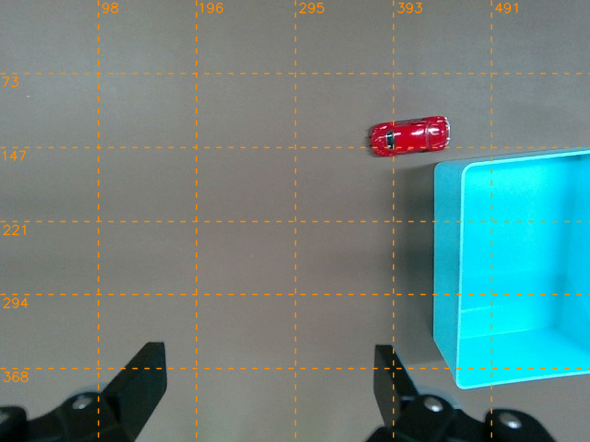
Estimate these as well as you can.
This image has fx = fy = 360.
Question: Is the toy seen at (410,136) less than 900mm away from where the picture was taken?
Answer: Yes.

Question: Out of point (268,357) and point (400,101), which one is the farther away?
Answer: Point (268,357).

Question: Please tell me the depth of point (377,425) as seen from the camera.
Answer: Approximately 641mm.

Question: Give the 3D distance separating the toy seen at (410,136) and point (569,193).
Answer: Approximately 278mm.

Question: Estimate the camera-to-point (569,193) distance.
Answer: Approximately 538mm.

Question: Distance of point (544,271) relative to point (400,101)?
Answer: Approximately 365mm.

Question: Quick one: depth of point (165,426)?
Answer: Approximately 616mm.

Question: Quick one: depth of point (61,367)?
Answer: Approximately 574mm.

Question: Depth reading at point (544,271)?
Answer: Approximately 572mm.

